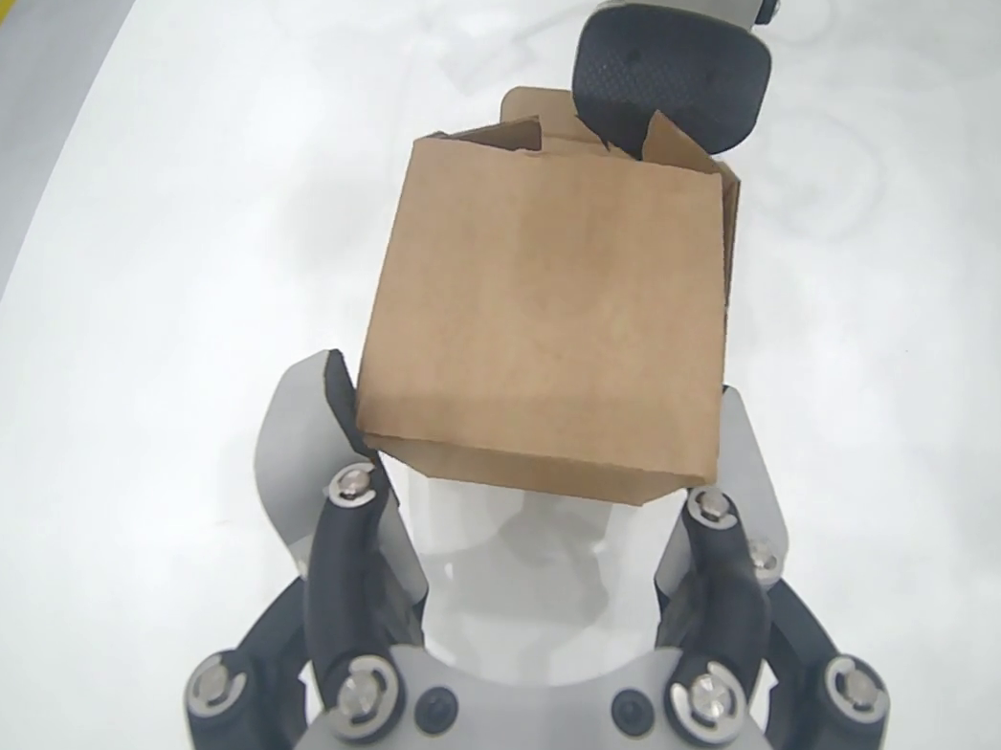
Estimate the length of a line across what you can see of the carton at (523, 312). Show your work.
Real size ≈ 7.9 cm
Endpoints: (376, 292), (724, 341)
Size in pixels = √((724 − 376)² + (341 − 292)²) = 351 px
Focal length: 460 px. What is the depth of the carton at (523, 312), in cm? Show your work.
Depth = focal length × real size / size in pixels = 460 × 7.9 / 351 = 10.4 cm
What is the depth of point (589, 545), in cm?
16.5
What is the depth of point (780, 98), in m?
0.224
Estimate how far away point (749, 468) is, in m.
0.099
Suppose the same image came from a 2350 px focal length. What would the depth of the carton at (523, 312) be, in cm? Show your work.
Depth = focal length × real size / size in pixels = 2350 × 7.9 / 351 = 52.9 cm
